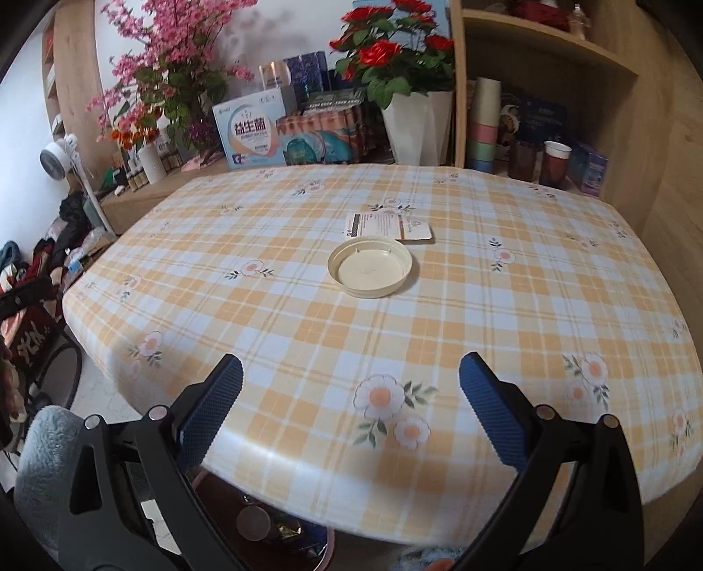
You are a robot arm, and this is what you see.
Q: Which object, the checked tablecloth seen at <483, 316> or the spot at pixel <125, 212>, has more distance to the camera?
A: The spot at pixel <125, 212>
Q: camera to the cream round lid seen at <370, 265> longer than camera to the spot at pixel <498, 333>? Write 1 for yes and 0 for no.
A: 1
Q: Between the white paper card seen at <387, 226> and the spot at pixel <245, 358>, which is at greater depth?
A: The white paper card seen at <387, 226>
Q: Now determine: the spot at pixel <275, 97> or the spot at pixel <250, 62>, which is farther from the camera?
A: The spot at pixel <250, 62>
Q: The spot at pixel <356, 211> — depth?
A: Roughly 0.407 metres
